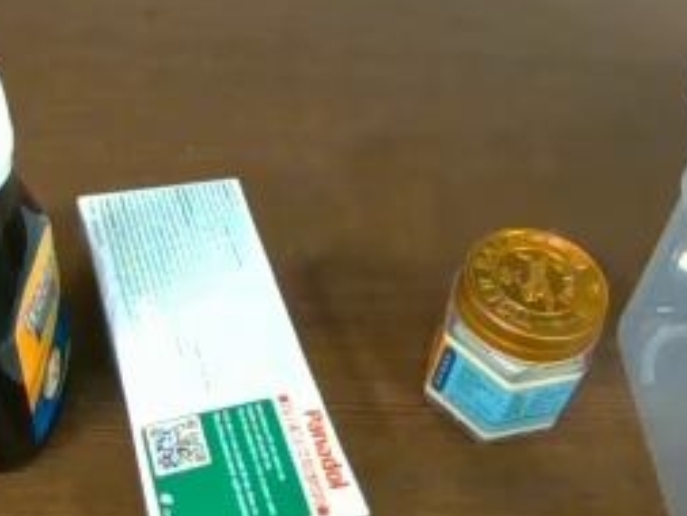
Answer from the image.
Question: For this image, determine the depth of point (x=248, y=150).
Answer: about 33.1 centimetres

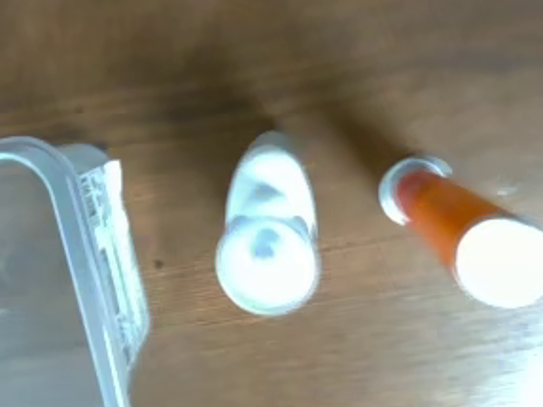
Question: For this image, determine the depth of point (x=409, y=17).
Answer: about 30.3 centimetres

